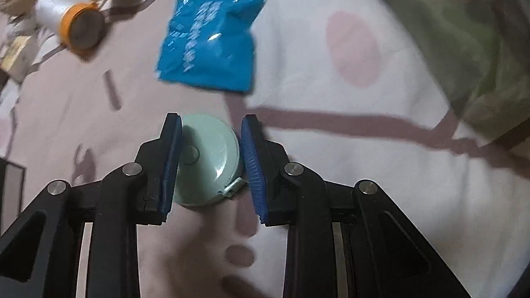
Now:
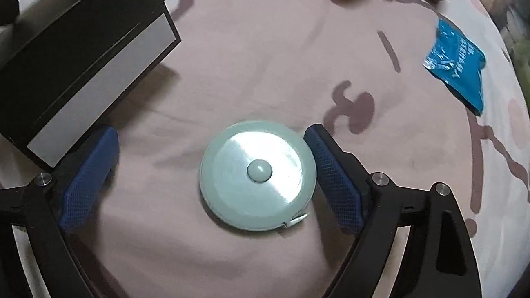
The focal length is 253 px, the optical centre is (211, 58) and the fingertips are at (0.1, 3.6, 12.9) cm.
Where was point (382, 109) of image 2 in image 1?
[99, 157]
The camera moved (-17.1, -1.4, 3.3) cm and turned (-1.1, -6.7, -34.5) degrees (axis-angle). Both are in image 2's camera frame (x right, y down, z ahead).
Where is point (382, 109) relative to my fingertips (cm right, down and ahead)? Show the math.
Same point in image 1: (99, 157)
Lens distortion: too large to triangulate
Depth: about 11.6 cm
Right of the camera: about 9.6 cm
Down from the camera: about 2.9 cm
Offset = (right, down, depth) - fingertips = (9.6, 2.9, 11.6) - (0.1, 3.6, 12.9) = (9.5, -0.7, -1.3) cm
Between the fingers? no
